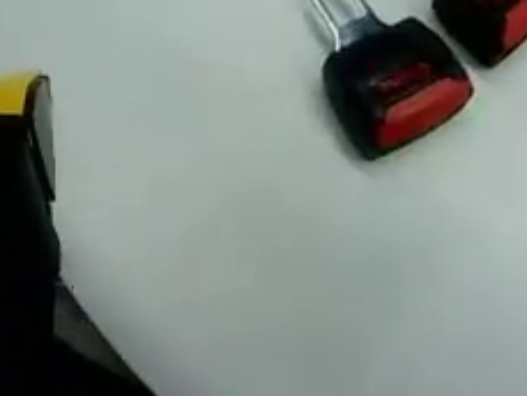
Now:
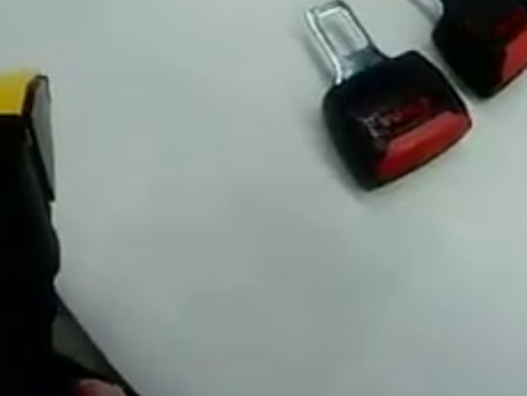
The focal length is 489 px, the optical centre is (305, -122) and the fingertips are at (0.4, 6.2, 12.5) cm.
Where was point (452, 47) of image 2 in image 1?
[452, 16]
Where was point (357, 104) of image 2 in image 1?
[357, 72]
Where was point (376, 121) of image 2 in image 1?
[376, 87]
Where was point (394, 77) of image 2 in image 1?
[394, 43]
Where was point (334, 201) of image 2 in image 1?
[336, 172]
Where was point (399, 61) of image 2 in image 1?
[398, 28]
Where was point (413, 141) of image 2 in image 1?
[414, 107]
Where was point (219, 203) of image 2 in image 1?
[222, 177]
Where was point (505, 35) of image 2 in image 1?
[505, 3]
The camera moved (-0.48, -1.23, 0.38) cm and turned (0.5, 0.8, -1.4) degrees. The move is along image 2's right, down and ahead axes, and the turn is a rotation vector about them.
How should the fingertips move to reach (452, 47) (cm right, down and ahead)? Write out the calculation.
Match in image 1: (452, 16)
Lens distortion: too large to triangulate
Depth ≈ 22.9 cm
Right of the camera ≈ 7.4 cm
Down from the camera ≈ 8.5 cm
From the fingertips = (right, down, depth) − fingertips = (7.4, 8.5, 22.9) − (0.4, 6.2, 12.5) = (7.0, 2.3, 10.4) cm
If I closed now, would that point be between the fingertips? no
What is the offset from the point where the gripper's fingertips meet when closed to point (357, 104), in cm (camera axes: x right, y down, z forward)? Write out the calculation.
Match in image 1: (357, 72)
Lens distortion: too large to triangulate
Depth ≈ 19.1 cm
Right of the camera ≈ 2.2 cm
Down from the camera ≈ 9.6 cm
From the fingertips = (right, down, depth) − fingertips = (2.2, 9.6, 19.1) − (0.4, 6.2, 12.5) = (1.8, 3.4, 6.6) cm
If I closed now, would that point be between the fingertips? no
